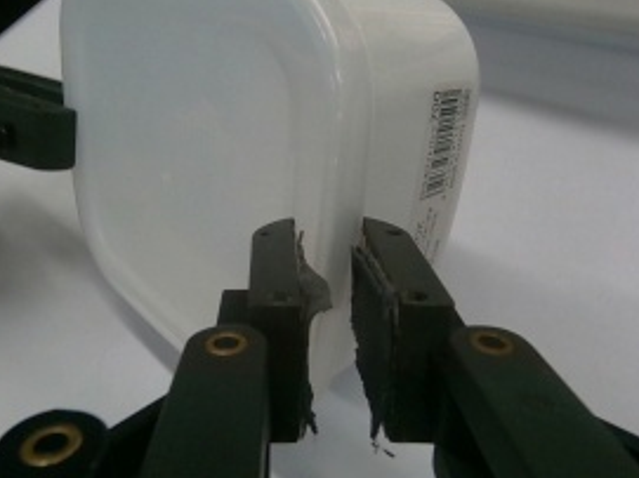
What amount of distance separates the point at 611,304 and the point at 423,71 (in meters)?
0.11

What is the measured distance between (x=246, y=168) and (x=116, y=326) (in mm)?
137

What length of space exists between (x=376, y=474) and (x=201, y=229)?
9.5 centimetres

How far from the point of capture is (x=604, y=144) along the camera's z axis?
0.20 m

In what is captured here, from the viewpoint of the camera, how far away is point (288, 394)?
7.5 cm

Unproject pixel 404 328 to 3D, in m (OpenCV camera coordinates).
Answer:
(0.012, 0.013, 0.077)

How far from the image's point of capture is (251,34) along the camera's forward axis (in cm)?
10.0

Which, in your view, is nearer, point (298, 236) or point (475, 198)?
point (298, 236)

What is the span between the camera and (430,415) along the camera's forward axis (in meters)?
0.08

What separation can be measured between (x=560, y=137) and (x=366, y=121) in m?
0.14

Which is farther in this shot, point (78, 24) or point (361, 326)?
point (78, 24)

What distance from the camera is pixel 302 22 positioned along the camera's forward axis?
9.0cm

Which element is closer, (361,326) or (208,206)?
(361,326)

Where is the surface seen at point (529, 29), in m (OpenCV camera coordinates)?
(0.095, -0.096, 0.239)

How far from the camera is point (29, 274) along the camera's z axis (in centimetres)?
25.7

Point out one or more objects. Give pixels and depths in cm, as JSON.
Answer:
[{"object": "container", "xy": [196, 128], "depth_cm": 13.7}]

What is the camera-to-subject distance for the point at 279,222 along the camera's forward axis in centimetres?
10.7

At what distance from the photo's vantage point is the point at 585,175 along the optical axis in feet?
0.65
